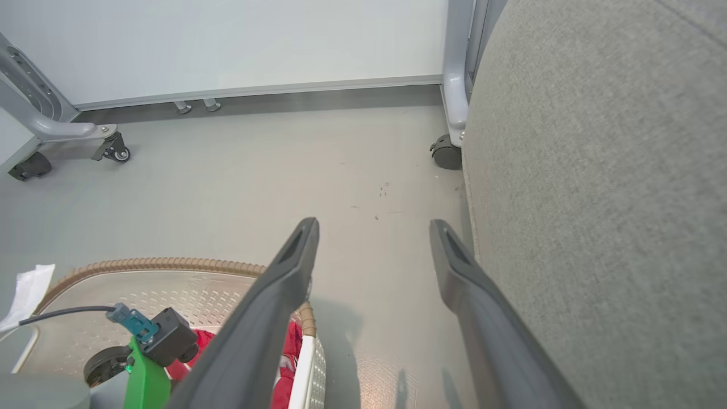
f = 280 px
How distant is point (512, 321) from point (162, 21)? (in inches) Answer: Approx. 28.7 in
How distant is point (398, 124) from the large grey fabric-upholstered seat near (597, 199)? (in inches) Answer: Approx. 20.3 in
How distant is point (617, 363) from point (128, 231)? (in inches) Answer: Approx. 26.3 in
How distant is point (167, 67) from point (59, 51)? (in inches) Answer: Approx. 9.8 in
